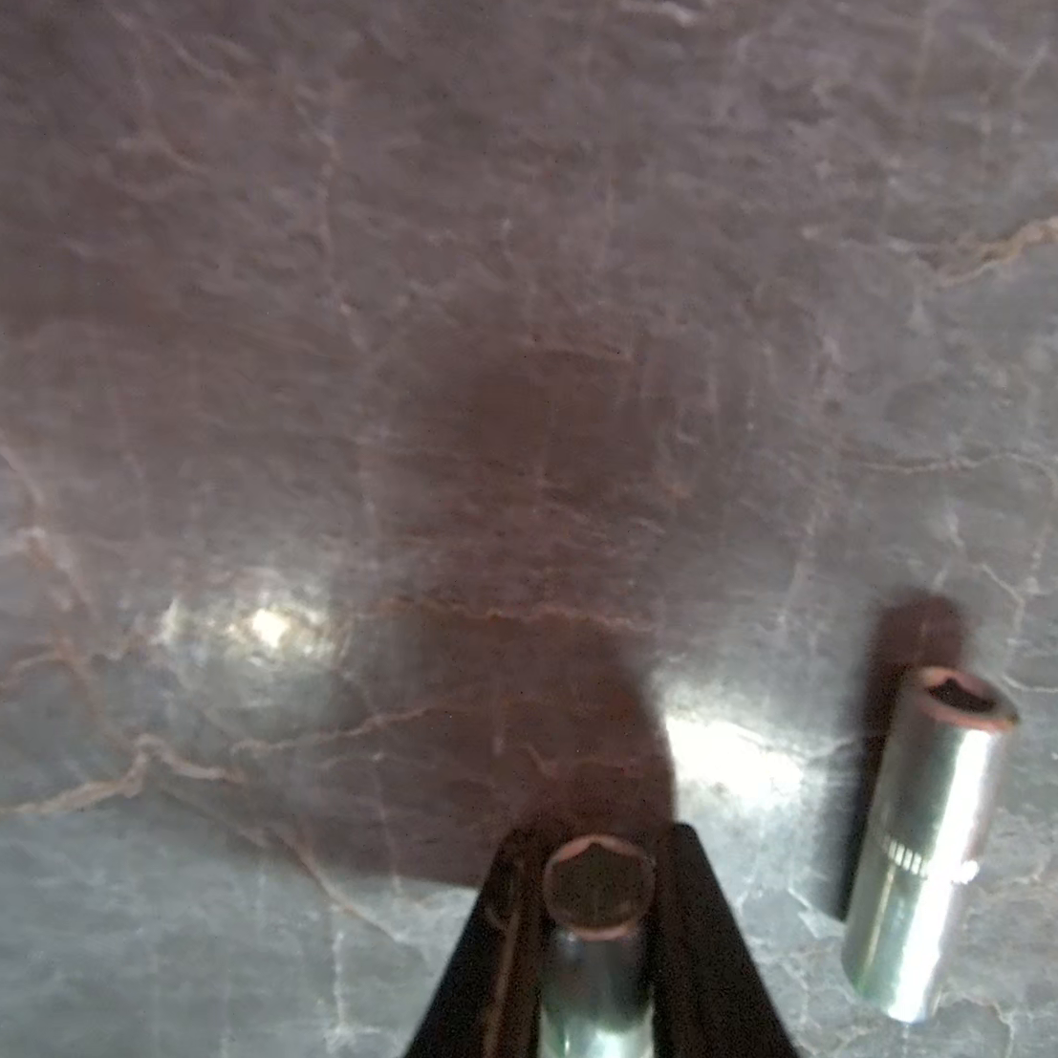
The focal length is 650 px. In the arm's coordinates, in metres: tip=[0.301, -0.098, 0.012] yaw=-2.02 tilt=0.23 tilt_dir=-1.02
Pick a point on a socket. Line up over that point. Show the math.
Socket: at (599, 960)
Going straight down, the gripper lands at: (598, 860)
Offset right in the image ≈ -0.002 m
Offset up in the image ≈ 0.001 m
Image right, in the arm's axes = (cos(yaw), sin(yaw)) = (cos(-2.02), sin(-2.02)) = (-0.434, -0.901)
Image up, in the arm's axes = (-sin(yaw), cos(yaw)) = (0.901, -0.434)
Move = offset right × image right + offset up × image up = -0.002 × (-0.434, -0.901) + 0.001 × (0.901, -0.434) = (0.002, 0.001) m
Goal = tip + move = (0.301, -0.098) + (0.002, 0.001) = (0.303, -0.097) m
Length of the move = √(0.002² + 0.001²) = 0.002 m
Lined up already (within 0.02 m)? 0.002 < 0.02, so yes
